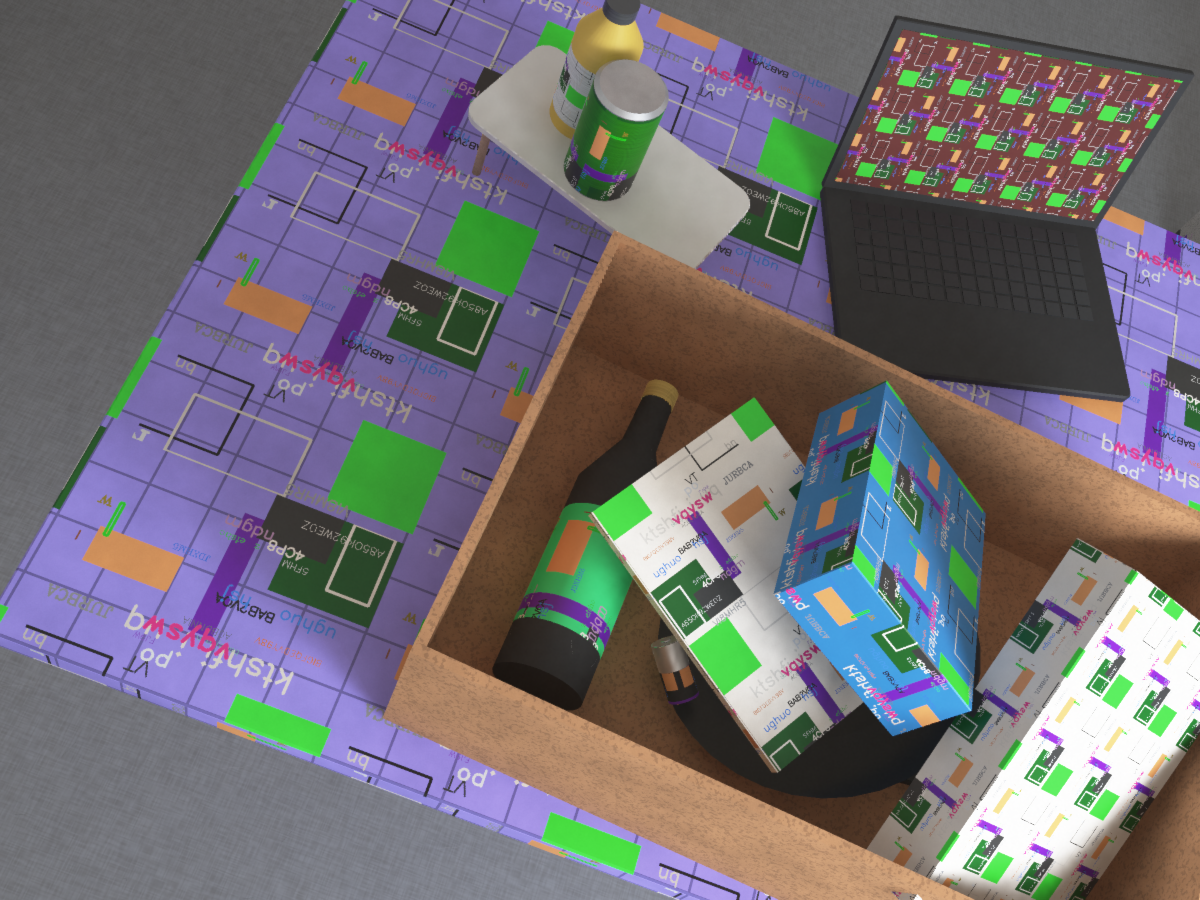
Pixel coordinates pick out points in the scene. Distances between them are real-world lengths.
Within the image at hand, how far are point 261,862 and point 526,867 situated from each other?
1.196 ft

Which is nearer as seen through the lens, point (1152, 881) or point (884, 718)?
point (884, 718)

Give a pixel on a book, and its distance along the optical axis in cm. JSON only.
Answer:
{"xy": [726, 576], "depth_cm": 104.6}

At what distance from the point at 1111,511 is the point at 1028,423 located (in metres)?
0.202

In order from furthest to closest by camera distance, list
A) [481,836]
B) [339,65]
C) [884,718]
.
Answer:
[481,836], [339,65], [884,718]

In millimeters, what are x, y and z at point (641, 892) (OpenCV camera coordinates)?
(59, 633, 1930)

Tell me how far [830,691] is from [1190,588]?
0.376 m

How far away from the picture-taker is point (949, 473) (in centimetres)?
110.3

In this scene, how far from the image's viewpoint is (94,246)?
2162 millimetres

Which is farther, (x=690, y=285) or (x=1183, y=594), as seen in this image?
(x=1183, y=594)

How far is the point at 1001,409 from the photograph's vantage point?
1.347 m

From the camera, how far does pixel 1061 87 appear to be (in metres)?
1.333

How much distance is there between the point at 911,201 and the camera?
1.424m

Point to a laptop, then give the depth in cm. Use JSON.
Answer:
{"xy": [987, 206], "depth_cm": 144.0}

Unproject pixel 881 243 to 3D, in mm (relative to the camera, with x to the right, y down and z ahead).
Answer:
(289, -212, 1386)

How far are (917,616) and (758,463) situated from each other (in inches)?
7.50

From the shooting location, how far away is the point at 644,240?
1.228m

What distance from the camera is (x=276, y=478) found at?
3.685 ft

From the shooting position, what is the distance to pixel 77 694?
1.856 m
